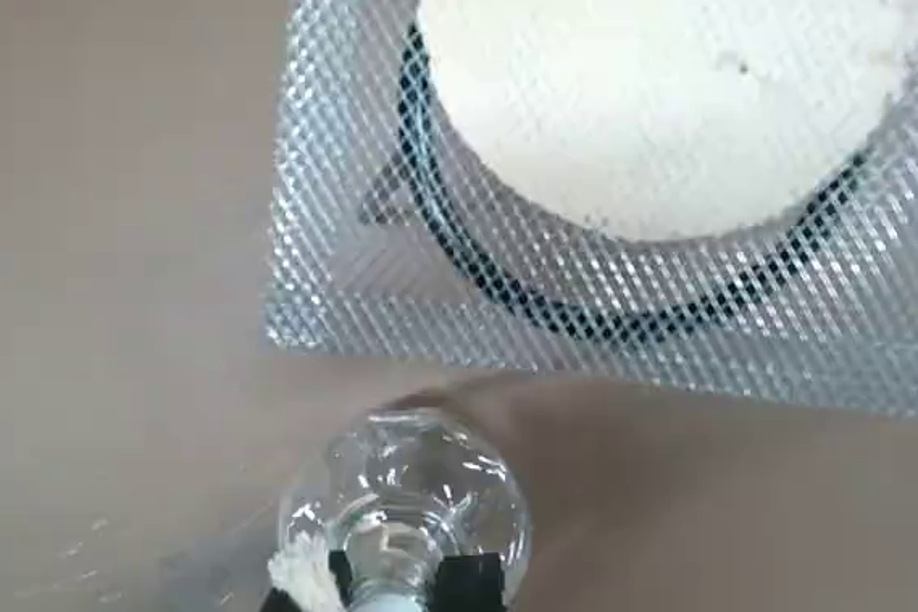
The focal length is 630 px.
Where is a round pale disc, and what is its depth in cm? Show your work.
Pixel: (655, 89)
Opposite edges: (449, 117), (881, 117)
Size in pixels = 881 - 449 = 432 px
Physical size: about 7.3 cm
Depth = focal length * physical size / size in pixels = 630 * 7.3 / 432 = 10.6 cm
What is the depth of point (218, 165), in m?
0.234
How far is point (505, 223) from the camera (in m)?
0.111
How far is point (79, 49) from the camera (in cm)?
23.0
